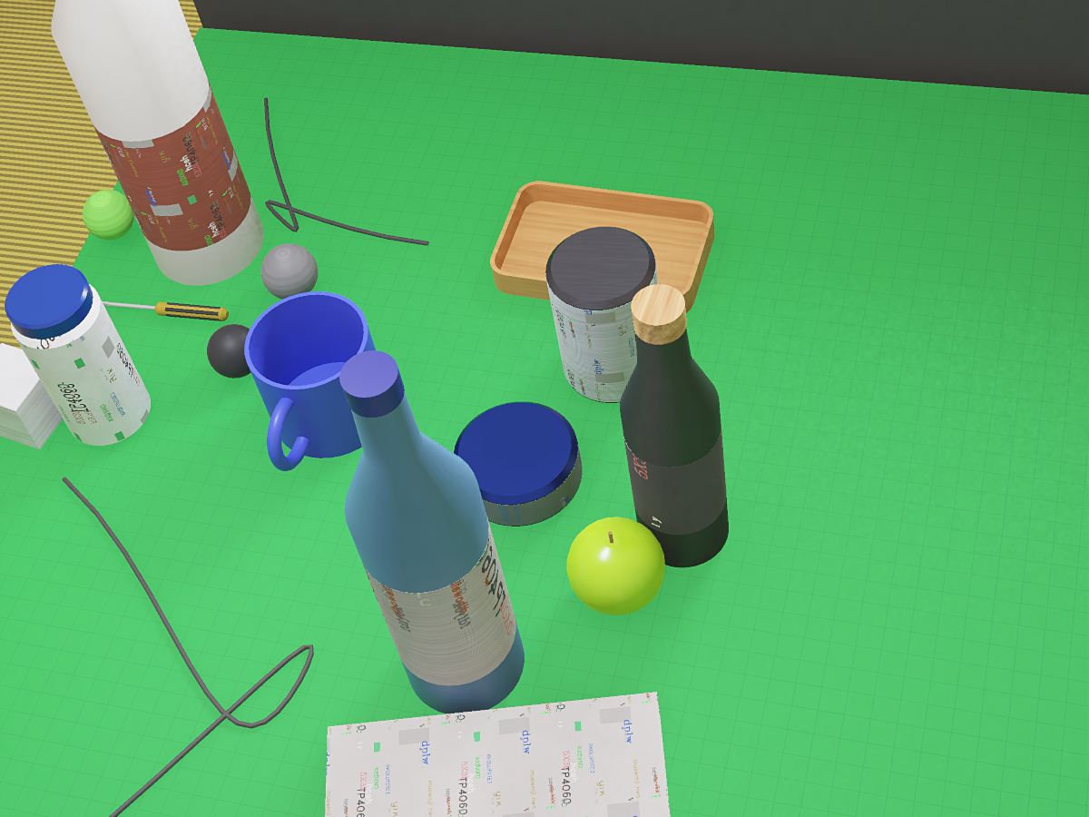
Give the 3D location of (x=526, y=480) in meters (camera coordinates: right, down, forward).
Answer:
(-0.012, 0.048, 1.138)

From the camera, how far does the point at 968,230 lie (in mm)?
1266

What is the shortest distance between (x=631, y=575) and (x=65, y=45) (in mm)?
519

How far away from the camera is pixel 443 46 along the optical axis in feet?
4.800

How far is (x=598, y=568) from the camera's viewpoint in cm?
106.9

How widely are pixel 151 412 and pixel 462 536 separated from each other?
16.10 inches

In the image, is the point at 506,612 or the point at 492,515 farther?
the point at 492,515

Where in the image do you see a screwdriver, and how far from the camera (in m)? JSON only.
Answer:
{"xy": [180, 310], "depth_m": 1.304}

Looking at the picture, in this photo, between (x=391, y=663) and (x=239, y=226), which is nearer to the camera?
(x=391, y=663)

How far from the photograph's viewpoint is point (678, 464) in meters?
1.030

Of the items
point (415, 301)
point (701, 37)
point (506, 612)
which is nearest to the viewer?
point (506, 612)

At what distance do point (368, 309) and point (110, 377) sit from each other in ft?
0.668

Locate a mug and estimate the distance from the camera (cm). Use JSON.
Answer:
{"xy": [303, 357], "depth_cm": 124.8}

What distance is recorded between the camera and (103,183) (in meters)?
2.306

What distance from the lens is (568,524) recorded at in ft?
3.790

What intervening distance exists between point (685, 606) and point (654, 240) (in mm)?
318

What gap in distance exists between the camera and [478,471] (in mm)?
1147

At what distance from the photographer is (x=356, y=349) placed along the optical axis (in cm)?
124.0

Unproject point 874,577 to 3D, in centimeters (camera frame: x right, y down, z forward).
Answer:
(21.1, 10.8, 110.1)
